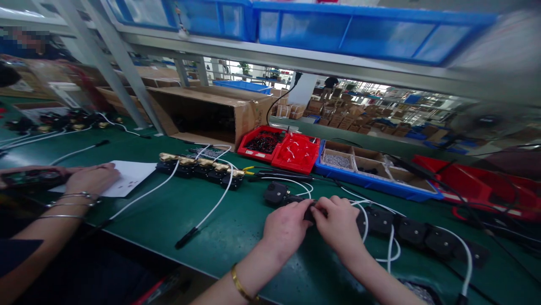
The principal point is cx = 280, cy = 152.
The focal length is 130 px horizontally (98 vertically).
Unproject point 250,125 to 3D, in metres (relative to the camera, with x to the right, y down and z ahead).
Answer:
(-0.135, -0.162, 0.600)

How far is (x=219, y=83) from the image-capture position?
0.768 metres

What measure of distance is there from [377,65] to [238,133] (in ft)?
1.550

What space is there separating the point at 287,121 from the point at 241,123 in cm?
63.0

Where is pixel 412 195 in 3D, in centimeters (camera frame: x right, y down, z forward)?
(47.5, 20.3, 47.2)

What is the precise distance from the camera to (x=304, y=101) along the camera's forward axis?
3.520 metres

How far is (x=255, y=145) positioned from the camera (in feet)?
1.900

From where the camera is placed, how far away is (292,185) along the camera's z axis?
44.0 centimetres

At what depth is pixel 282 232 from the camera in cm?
23.4

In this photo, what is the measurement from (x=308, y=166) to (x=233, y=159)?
31.2cm

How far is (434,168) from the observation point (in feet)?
1.790

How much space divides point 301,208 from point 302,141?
378 mm

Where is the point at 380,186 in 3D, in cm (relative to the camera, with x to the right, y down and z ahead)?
(37.2, 16.8, 48.9)

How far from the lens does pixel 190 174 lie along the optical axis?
422 millimetres

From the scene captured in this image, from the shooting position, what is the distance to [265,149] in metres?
0.566

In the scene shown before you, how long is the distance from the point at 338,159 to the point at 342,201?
323 mm

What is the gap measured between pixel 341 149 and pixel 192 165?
67.2 cm

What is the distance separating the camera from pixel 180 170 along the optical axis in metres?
0.412
